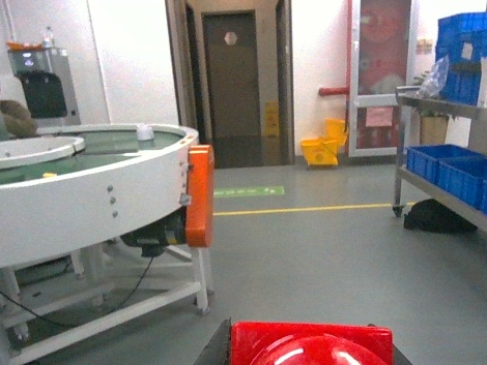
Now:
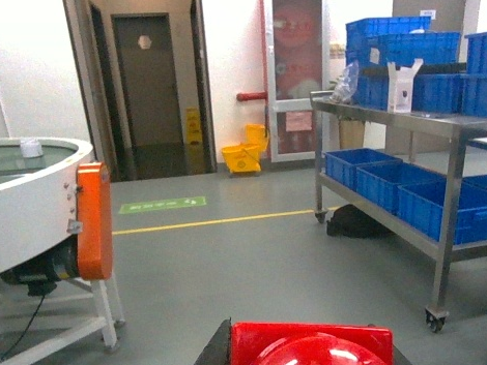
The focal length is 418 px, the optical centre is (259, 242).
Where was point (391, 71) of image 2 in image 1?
[483, 67]
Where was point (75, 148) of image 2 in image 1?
[181, 133]
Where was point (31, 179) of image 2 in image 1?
[155, 156]
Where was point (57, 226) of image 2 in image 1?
[172, 198]
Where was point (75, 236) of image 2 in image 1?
[184, 207]
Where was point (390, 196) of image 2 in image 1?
[473, 190]
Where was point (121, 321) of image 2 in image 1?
[210, 289]
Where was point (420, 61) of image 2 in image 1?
out of view
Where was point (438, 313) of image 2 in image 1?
out of view
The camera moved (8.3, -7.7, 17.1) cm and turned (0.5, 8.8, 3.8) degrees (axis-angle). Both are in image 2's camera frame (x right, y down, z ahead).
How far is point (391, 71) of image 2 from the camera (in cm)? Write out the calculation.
In image 1: (483, 67)
Lens distortion: small
With the camera's turn undone = (483, 67) rotated by (-0.5, -8.8, -3.8) degrees = (395, 71)
Disparity in x = 395 − 391 = 4 px, too small to triangulate
Estimated depth ≈ 205.8 cm
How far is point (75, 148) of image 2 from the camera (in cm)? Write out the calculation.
In image 1: (181, 133)
Lens distortion: small
With the camera's turn undone = (181, 133) rotated by (-0.5, -8.8, -3.8) degrees = (105, 140)
Disparity in x = 105 − 75 = 30 px
Pixels from centre = 105 − 259 = -154 px
Depth = (focal length × move right − pixels from centre × move ahead) ÷ disparity = (418 × 8.3 − (-154) × 17.1) ÷ 30 = (3469.4 − (-2633.4)) ÷ 30 = 6102.8 ÷ 30 = 203.4 cm
